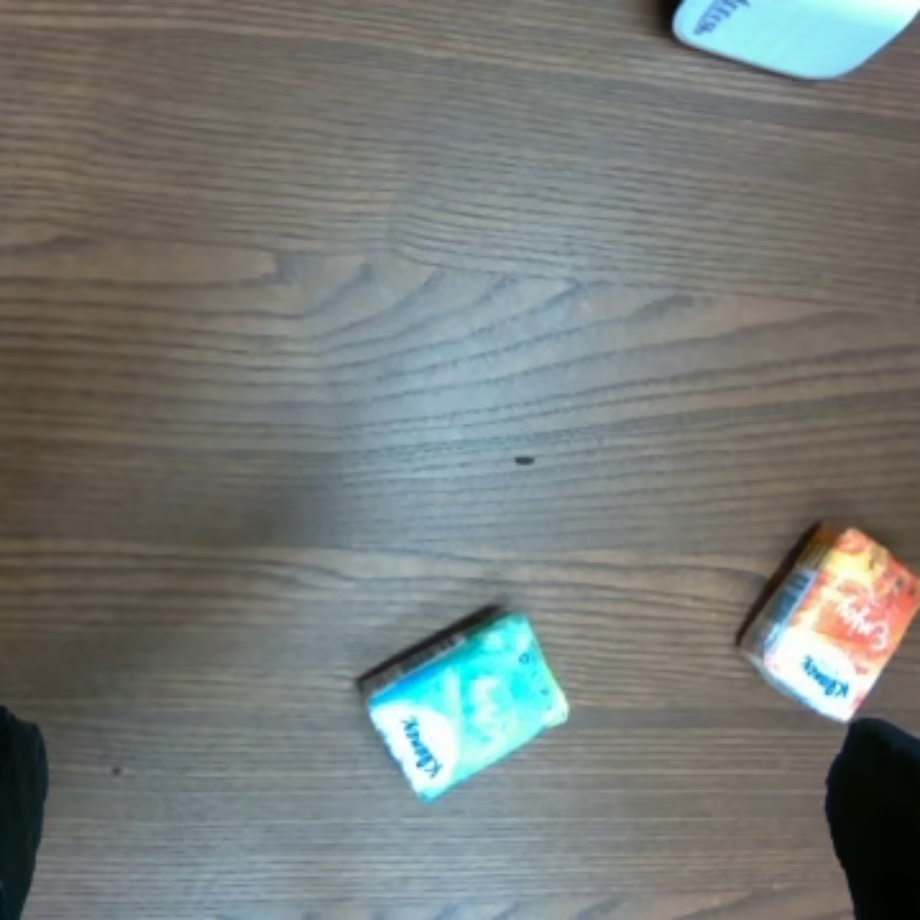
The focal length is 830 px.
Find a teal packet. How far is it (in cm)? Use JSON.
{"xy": [466, 698], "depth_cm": 34.1}
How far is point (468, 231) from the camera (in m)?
0.360
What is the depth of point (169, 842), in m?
0.352
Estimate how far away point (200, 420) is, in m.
0.344
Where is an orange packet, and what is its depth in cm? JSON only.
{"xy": [824, 635], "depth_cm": 36.7}
